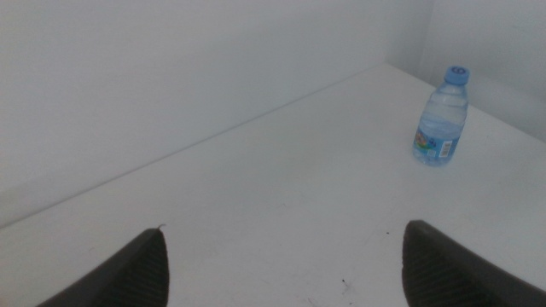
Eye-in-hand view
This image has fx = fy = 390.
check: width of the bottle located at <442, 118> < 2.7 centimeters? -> No
